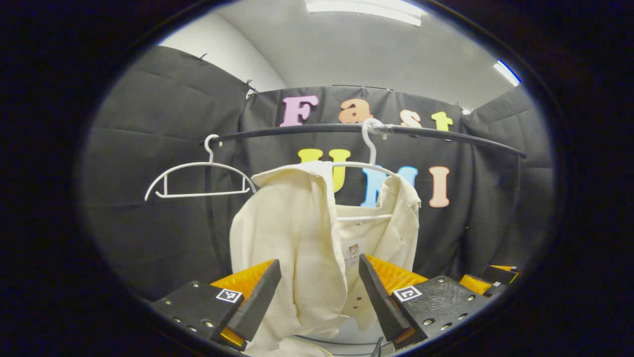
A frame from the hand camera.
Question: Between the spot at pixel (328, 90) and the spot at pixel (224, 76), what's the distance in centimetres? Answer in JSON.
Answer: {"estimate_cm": 85.0}

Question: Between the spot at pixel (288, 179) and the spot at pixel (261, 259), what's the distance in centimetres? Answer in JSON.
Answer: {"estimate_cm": 11.9}

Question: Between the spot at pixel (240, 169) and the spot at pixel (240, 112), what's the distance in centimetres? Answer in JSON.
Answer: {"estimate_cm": 58.3}

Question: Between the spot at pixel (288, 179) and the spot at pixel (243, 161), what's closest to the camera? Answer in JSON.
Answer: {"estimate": "spot at pixel (288, 179)"}

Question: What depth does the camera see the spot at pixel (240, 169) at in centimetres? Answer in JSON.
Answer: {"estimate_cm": 106.8}

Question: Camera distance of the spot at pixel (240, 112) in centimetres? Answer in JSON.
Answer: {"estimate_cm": 112.3}

